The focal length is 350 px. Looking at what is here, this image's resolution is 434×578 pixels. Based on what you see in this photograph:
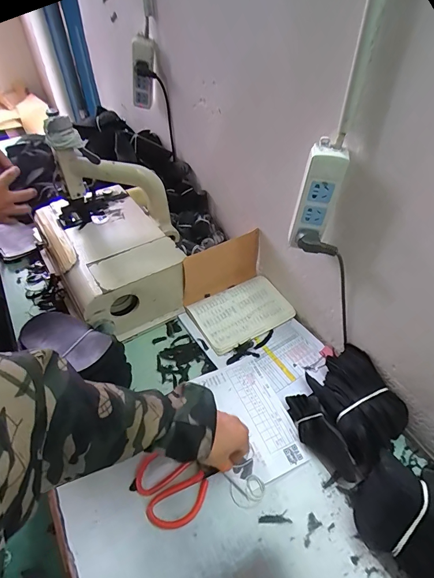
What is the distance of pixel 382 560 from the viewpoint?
18.57 inches

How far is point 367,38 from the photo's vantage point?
1.253 feet

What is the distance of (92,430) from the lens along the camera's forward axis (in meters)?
0.38

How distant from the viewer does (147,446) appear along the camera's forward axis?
41.9 cm

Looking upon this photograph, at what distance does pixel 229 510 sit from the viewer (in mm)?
512

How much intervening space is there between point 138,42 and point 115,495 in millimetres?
892

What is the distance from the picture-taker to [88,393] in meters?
0.38

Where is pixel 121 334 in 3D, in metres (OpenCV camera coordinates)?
(-0.194, 0.093, 0.704)

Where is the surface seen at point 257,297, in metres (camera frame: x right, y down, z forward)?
(0.090, 0.019, 0.776)

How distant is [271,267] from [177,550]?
1.792 feet

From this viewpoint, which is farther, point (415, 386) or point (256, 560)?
point (415, 386)

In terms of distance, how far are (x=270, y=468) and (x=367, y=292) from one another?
0.32m

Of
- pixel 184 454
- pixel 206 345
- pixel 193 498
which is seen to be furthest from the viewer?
pixel 206 345

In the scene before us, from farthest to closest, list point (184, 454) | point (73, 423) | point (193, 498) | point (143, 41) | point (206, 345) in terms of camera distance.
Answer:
1. point (143, 41)
2. point (206, 345)
3. point (193, 498)
4. point (184, 454)
5. point (73, 423)

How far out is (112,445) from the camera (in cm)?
39.8

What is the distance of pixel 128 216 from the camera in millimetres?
762

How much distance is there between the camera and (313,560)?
0.47 metres

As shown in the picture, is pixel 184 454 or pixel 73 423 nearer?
pixel 73 423

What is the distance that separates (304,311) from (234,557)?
0.44 metres

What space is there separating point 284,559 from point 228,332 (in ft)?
1.25

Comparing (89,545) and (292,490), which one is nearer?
(89,545)

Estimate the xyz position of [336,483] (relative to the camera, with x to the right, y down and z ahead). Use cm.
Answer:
(18.5, 30.1, 53.9)

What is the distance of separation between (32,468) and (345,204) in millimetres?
483
